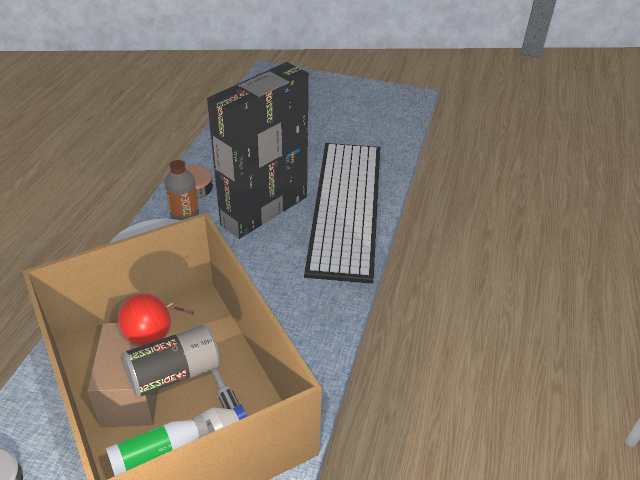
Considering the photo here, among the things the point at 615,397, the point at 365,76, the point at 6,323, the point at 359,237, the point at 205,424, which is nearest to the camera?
the point at 205,424

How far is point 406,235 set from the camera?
7.609 ft

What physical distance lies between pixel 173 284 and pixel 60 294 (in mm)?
193

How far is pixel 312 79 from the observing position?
179.5cm

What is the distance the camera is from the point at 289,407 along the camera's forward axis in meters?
0.850

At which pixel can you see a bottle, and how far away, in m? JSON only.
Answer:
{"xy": [181, 192], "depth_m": 1.298}

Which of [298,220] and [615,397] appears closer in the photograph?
[298,220]

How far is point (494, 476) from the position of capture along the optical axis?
1660 millimetres

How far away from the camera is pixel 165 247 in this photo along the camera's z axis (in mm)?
1108

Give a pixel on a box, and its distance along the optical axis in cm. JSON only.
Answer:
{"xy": [260, 147], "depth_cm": 122.4}

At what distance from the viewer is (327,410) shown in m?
1.032

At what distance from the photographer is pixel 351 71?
3.178 m

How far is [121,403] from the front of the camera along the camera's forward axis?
0.958 m

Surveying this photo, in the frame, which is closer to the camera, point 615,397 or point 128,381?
point 128,381

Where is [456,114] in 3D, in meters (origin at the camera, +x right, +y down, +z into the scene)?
(0.604, -0.555, 2.915)

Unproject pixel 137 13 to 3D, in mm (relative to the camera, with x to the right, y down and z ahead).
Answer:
(-875, -1085, 3157)

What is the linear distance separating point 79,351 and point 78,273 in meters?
0.143

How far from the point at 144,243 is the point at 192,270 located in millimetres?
121

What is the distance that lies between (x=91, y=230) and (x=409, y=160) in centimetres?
127.4
